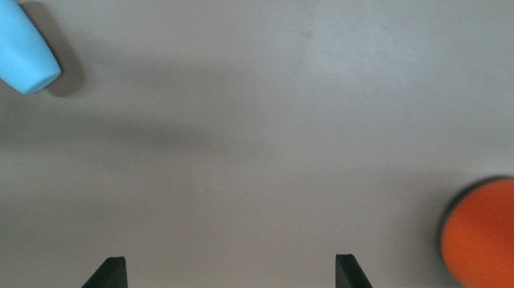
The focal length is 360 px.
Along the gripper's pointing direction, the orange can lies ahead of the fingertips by 25.9cm.
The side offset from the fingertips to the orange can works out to 30.8cm to the right.
